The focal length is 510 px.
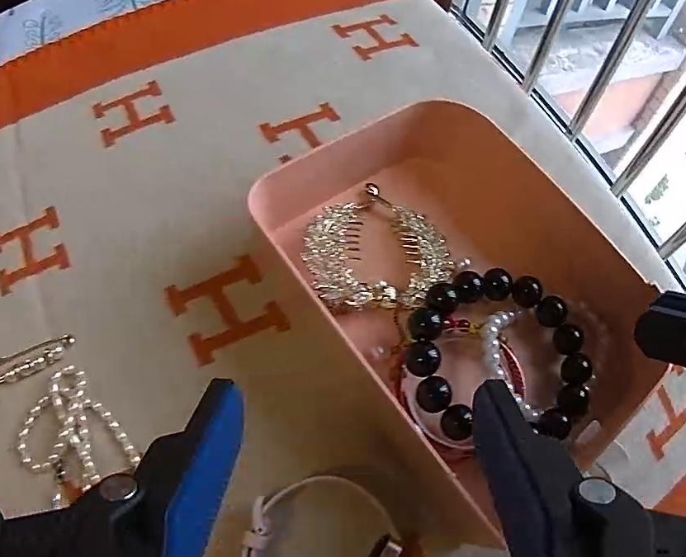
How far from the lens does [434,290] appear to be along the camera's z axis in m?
0.22

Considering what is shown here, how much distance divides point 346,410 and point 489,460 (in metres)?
0.12

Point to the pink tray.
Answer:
(272, 216)

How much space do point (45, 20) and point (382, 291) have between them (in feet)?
1.19

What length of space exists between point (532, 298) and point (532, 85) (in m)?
0.66

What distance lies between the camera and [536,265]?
0.25m

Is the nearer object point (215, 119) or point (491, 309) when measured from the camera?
point (491, 309)

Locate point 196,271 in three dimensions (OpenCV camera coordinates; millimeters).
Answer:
(-72, -3, 243)

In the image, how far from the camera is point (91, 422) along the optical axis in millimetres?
206

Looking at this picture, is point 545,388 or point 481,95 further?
point 481,95

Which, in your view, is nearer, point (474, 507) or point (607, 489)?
point (607, 489)

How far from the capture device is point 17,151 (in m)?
0.27

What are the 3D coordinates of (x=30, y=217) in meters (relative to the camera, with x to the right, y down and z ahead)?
(-0.179, -0.034, 0.250)

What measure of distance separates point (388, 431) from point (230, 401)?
11.4 cm

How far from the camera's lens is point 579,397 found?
20.3 cm

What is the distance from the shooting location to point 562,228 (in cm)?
23.0

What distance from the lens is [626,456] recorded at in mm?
213

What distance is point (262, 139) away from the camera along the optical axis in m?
0.28
